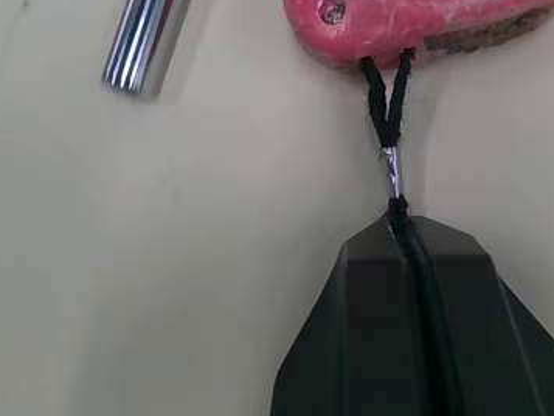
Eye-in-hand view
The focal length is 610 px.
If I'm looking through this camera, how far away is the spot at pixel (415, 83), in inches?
Approx. 4.1in

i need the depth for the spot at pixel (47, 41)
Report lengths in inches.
Approx. 4.9in

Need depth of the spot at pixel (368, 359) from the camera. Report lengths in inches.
Approx. 2.5in

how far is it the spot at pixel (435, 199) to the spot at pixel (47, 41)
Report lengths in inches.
Approx. 3.3in

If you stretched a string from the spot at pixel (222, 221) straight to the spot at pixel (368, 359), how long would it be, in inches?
Approx. 2.1in

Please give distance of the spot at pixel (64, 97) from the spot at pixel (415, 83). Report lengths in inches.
Approx. 2.7in

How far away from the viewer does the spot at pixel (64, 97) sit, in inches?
Approx. 4.8in

